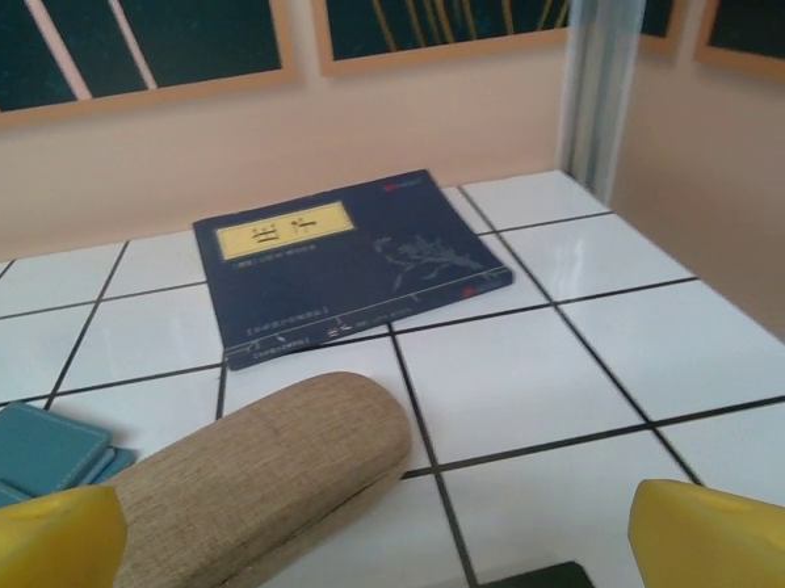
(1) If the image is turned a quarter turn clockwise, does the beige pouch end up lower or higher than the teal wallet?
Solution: Lower.
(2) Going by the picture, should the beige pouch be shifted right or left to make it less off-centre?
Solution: Right.
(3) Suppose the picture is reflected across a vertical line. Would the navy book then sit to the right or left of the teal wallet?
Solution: Left.
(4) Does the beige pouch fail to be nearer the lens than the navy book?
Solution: No.
